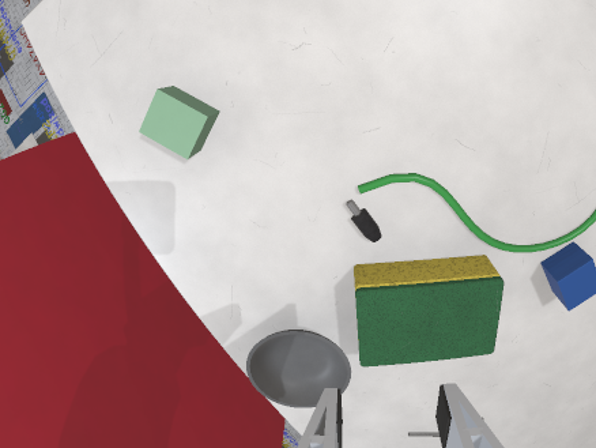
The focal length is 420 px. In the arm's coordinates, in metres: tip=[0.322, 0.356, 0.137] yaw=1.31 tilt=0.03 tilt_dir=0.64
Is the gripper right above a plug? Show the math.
Plug: pixel (365, 222)
Going straight down, the gripper lands at: (363, 218)
Error right in the image: about 0.001 m
Error up in the image: about -0.003 m
Image right, in the arm's axes = (cos(yaw), sin(yaw)) = (cos(1.31), sin(1.31)) = (0.258, 0.966)
Image up, in the arm's axes = (-sin(yaw), cos(yaw)) = (-0.966, 0.258)
Move = error right * image right + error up * image up = 0.001 * (0.258, 0.966) + (-0.003) * (-0.966, 0.258) = (0.003, 0.000) m
Target = tip + move = (0.322, 0.356) + (0.003, 0.000) = (0.325, 0.356) m
Length of the move = sqrt(0.003^2 + 0.000^2) = 0.003 m
Lined up (within 0.02 m)? 0.003 < 0.02, so yes
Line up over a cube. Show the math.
Cube: pixel (572, 275)
Going straight down, the gripper lands at: (363, 218)
Error right in the image: about 0.150 m
Error up in the image: about -0.041 m
Image right, in the arm's axes = (cos(yaw), sin(yaw)) = (cos(1.31), sin(1.31)) = (0.258, 0.966)
Image up, in the arm's axes = (-sin(yaw), cos(yaw)) = (-0.966, 0.258)
Move = error right * image right + error up * image up = 0.150 * (0.258, 0.966) + (-0.041) * (-0.966, 0.258) = (0.078, 0.134) m
Target = tip + move = (0.322, 0.356) + (0.078, 0.134) = (0.400, 0.490) m
Length of the move = sqrt(0.078^2 + 0.134^2) = 0.155 m
Lined up to begin with (within 0.02 m)? 0.155 >= 0.02, so no
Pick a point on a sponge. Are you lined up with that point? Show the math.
Sponge: pixel (426, 309)
Going straight down, the gripper lands at: (363, 218)
Error right in the image: about 0.039 m
Error up in the image: about -0.055 m
Image right, in the arm's axes = (cos(yaw), sin(yaw)) = (cos(1.31), sin(1.31)) = (0.258, 0.966)
Image up, in the arm's axes = (-sin(yaw), cos(yaw)) = (-0.966, 0.258)
Move = error right * image right + error up * image up = 0.039 * (0.258, 0.966) + (-0.055) * (-0.966, 0.258) = (0.063, 0.023) m
Target = tip + move = (0.322, 0.356) + (0.063, 0.023) = (0.385, 0.379) m
Length of the move = sqrt(0.063^2 + 0.023^2) = 0.067 m
Lined up (within 0.02 m)? 0.067 >= 0.02, so no
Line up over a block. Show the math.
Block: pixel (178, 121)
Going straight down, the gripper lands at: (363, 218)
Error right in the image: about -0.109 m
Error up in the image: about 0.071 m
Image right, in the arm's axes = (cos(yaw), sin(yaw)) = (cos(1.31), sin(1.31)) = (0.258, 0.966)
Image up, in the arm's axes = (-sin(yaw), cos(yaw)) = (-0.966, 0.258)
Move = error right * image right + error up * image up = -0.109 * (0.258, 0.966) + 0.071 * (-0.966, 0.258) = (-0.097, -0.087) m
Target = tip + move = (0.322, 0.356) + (-0.097, -0.087) = (0.225, 0.269) m
Length of the move = sqrt((-0.097)^2 + (-0.087)^2) = 0.130 m
Lined up to begin with (within 0.02 m)? 0.130 >= 0.02, so no
